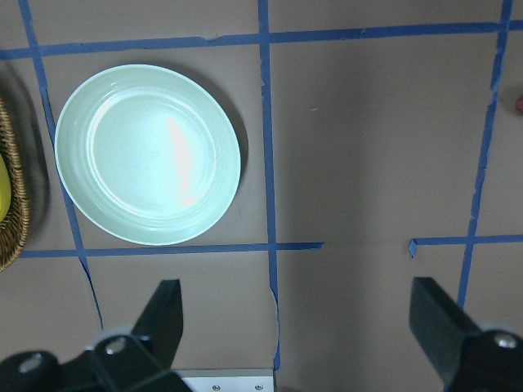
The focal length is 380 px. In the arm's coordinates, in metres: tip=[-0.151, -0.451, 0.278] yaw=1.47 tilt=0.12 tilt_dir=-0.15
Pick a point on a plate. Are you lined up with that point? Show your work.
Plate: pixel (148, 151)
Spot straight below the gripper: (284, 148)
Gap right in the image: about -0.151 m
Gap up in the image: about 0.001 m
Image right, in the arm's axes = (cos(yaw), sin(yaw)) = (cos(1.47), sin(1.47)) = (0.101, 0.995)
Image up, in the arm's axes = (-sin(yaw), cos(yaw)) = (-0.995, 0.101)
Move = gap right * image right + gap up * image up = -0.151 * (0.101, 0.995) + 0.001 * (-0.995, 0.101) = (-0.016, -0.150) m
New position = tip + move = (-0.151, -0.451) + (-0.016, -0.150) = (-0.167, -0.601) m
Distance to move = sqrt((-0.016)^2 + (-0.150)^2) = 0.151 m
Lined up (within 0.02 m)? 0.151 >= 0.02, so no
